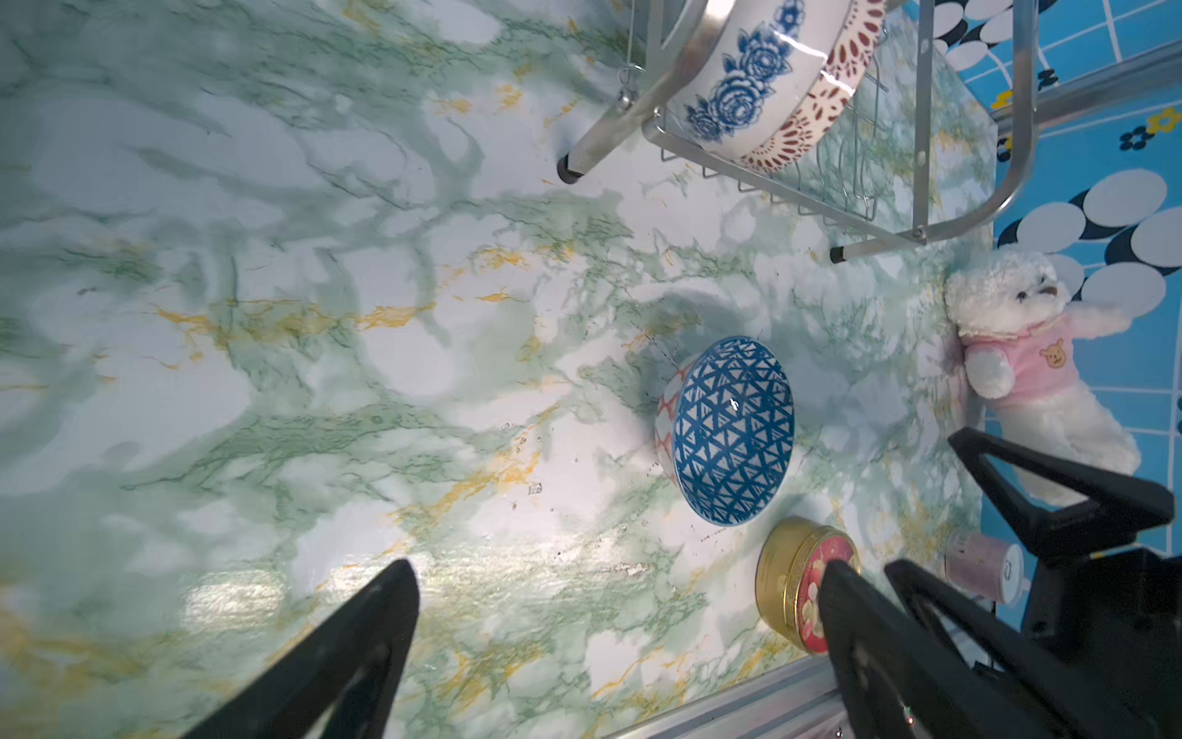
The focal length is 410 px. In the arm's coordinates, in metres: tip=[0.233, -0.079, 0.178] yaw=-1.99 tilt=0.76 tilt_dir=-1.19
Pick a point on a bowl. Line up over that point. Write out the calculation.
Bowl: pixel (732, 428)
Where the gripper would land: (449, 455)
Gap right in the image: about 0.213 m
Gap up in the image: about 0.001 m
Image right, in the arm's axes = (cos(yaw), sin(yaw)) = (cos(-1.99), sin(-1.99)) = (-0.407, -0.913)
Image up, in the arm's axes = (-sin(yaw), cos(yaw)) = (0.913, -0.407)
Move = gap right * image right + gap up * image up = 0.213 * (-0.407, -0.913) + 0.001 * (0.913, -0.407) = (-0.086, -0.195) m
Target = tip + move = (0.233, -0.079) + (-0.086, -0.195) = (0.147, -0.274) m
Length of the move = sqrt((-0.086)^2 + (-0.195)^2) = 0.213 m
Lined up before the move (within 0.02 m)? 0.213 >= 0.02, so no
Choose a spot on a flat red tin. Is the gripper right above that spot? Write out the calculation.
Flat red tin: pixel (793, 585)
Where the gripper would land: (449, 455)
Gap right in the image: about 0.264 m
Gap up in the image: about -0.122 m
Image right, in the arm's axes = (cos(yaw), sin(yaw)) = (cos(-1.99), sin(-1.99)) = (-0.407, -0.913)
Image up, in the arm's axes = (-sin(yaw), cos(yaw)) = (0.913, -0.407)
Move = gap right * image right + gap up * image up = 0.264 * (-0.407, -0.913) + (-0.122) * (0.913, -0.407) = (-0.219, -0.191) m
Target = tip + move = (0.233, -0.079) + (-0.219, -0.191) = (0.014, -0.270) m
Length of the move = sqrt((-0.219)^2 + (-0.191)^2) = 0.291 m
Lined up (within 0.02 m)? 0.291 >= 0.02, so no
